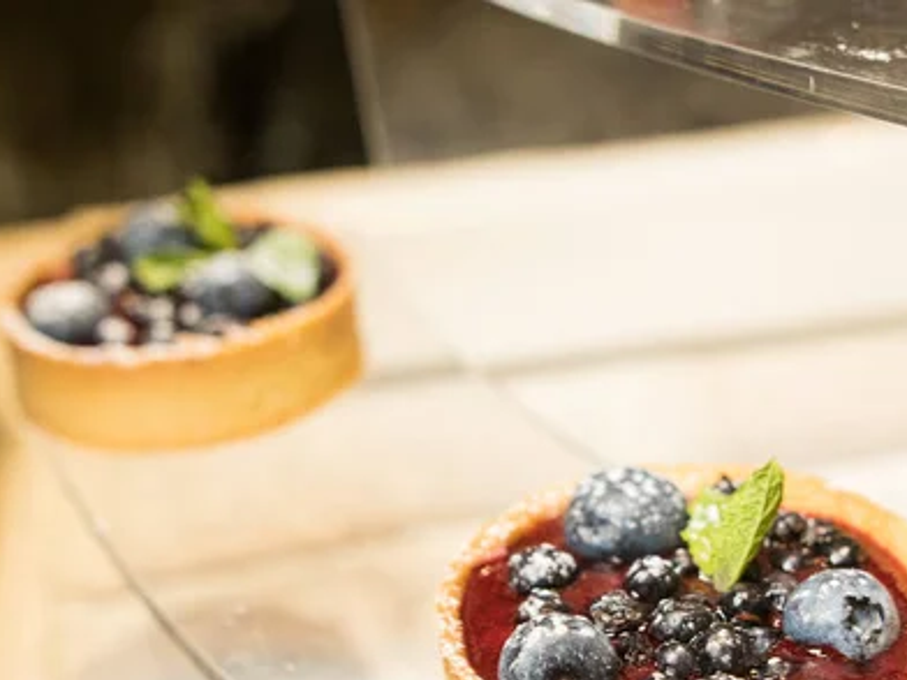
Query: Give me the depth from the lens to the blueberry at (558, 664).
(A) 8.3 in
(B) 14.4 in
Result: (B)
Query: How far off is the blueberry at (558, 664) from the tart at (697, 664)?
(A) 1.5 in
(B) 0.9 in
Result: (B)
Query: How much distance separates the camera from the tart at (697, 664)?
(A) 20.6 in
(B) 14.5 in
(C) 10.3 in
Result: (B)
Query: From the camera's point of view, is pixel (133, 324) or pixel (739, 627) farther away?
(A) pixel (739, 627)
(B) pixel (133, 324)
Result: (B)
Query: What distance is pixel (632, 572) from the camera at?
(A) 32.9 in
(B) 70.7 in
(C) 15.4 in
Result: (C)
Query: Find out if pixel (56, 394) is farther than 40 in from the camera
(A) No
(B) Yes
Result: (A)
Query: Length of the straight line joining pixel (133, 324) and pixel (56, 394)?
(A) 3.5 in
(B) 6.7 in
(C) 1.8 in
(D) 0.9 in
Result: (D)
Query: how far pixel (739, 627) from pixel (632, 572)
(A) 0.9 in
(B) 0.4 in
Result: (A)
